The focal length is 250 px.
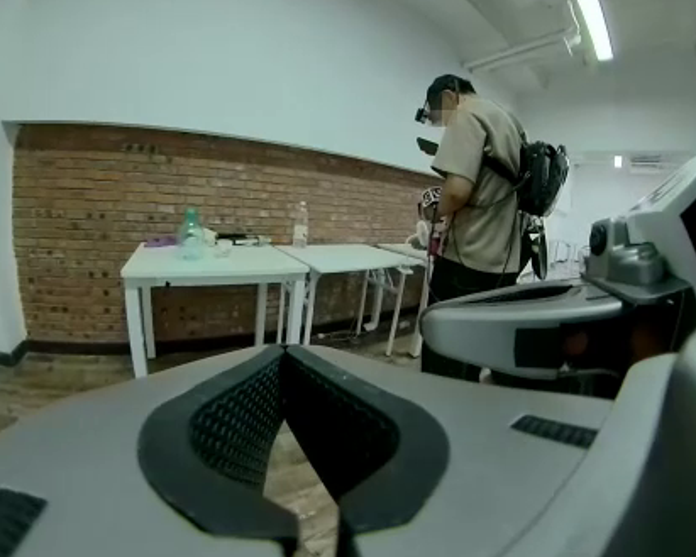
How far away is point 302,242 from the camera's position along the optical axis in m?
1.634

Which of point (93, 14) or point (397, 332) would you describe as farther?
point (397, 332)

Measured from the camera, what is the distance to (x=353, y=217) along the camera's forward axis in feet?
6.625

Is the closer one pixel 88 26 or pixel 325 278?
pixel 88 26

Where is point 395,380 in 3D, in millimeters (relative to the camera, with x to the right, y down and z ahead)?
(15, 32, 82)

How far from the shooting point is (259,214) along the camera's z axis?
155.6 cm

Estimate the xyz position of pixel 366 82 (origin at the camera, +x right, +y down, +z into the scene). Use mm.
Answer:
(216, -1457, 1615)

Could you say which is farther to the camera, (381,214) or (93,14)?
(381,214)

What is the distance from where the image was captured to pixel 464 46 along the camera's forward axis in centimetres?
226.5

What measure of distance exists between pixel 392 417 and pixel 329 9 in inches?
90.56

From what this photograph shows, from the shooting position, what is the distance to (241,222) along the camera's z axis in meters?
1.498

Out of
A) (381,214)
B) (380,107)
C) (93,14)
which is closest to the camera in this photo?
(93,14)

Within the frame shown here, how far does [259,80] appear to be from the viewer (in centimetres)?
116.6

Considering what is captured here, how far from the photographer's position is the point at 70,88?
562 mm

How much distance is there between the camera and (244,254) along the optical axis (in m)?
1.233

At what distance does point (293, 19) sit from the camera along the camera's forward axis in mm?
1143

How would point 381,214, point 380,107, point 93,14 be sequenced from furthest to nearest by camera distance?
point 381,214, point 380,107, point 93,14

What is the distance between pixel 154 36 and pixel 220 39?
391 mm

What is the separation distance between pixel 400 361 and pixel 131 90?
241.0 centimetres

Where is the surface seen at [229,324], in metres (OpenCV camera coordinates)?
(-0.787, 0.338, 1.640)

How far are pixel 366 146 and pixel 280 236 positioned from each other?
0.930m

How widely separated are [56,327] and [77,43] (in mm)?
1710

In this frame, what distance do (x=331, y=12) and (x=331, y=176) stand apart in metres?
1.282
